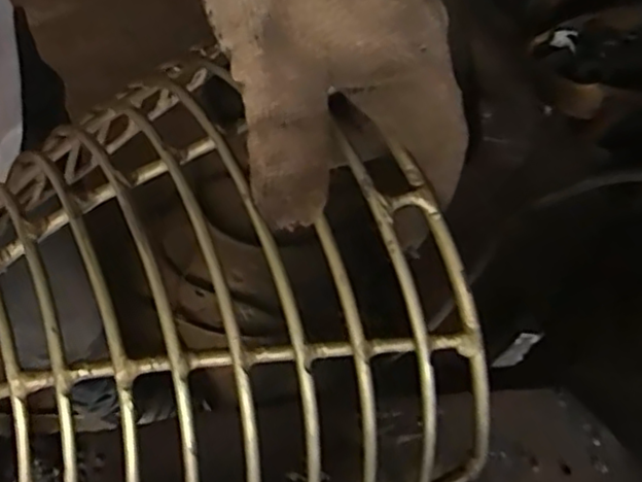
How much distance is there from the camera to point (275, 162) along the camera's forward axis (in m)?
0.234

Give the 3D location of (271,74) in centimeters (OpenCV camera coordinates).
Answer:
(-1.7, -5.6, 22.7)

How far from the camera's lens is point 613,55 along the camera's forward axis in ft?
4.873

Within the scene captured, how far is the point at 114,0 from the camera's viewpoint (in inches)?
58.87

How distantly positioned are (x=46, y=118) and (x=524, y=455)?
1.173ft

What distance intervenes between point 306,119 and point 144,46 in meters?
1.386

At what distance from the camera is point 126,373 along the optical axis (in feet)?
0.759

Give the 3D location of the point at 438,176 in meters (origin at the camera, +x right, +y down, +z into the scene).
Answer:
(0.042, -0.024, 0.258)

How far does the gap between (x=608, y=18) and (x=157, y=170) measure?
1426 mm

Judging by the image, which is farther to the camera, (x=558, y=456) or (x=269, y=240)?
(x=558, y=456)

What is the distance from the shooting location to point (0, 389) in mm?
240

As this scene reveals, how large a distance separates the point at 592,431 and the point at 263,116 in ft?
0.727

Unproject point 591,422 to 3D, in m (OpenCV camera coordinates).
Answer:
(0.123, 0.082, 0.343)

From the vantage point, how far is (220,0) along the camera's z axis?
0.231 m

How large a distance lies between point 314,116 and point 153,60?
1.398 m

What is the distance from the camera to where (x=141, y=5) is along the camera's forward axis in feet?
5.072

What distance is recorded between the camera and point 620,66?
57.78 inches

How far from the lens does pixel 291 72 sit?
9.01 inches

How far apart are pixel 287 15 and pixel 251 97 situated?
30mm
